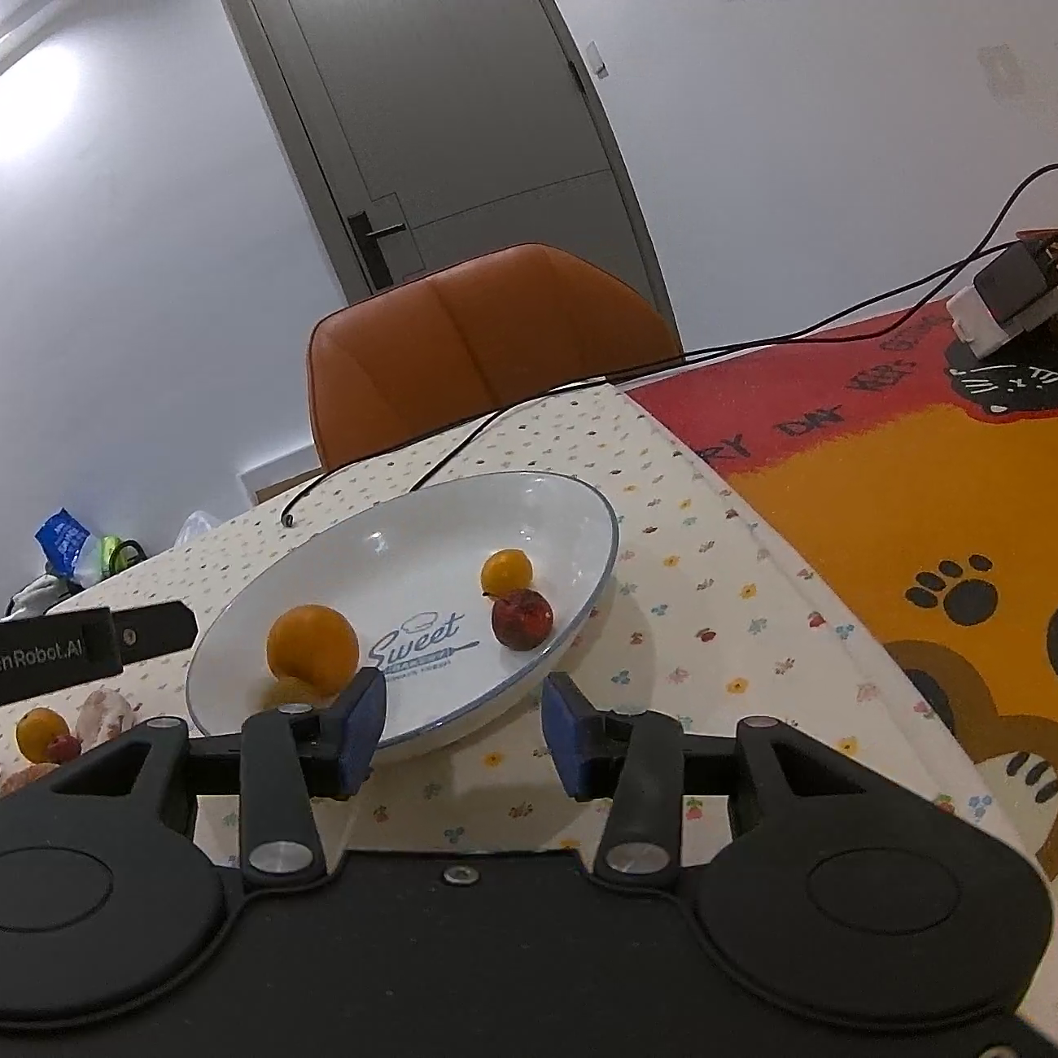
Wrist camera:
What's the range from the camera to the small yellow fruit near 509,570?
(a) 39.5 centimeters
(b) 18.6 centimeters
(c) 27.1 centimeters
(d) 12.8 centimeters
(c) 27.1 centimeters

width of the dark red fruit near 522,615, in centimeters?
2.4 centimeters

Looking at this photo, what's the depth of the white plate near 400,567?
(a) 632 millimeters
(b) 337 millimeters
(b) 337 millimeters

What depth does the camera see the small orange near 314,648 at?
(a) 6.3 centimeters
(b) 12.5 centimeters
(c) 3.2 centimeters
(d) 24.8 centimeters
(d) 24.8 centimeters

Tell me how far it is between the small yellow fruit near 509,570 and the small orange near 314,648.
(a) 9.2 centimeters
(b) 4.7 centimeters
(a) 9.2 centimeters

